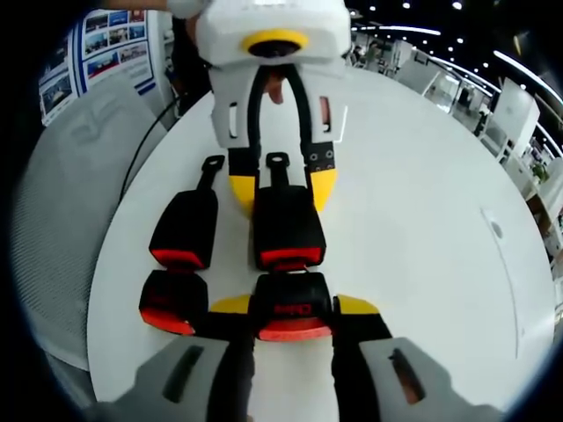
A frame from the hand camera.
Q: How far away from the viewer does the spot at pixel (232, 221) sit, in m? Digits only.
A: 0.172
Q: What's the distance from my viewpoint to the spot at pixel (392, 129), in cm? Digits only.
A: 32.3
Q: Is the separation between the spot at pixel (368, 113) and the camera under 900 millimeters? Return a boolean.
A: True
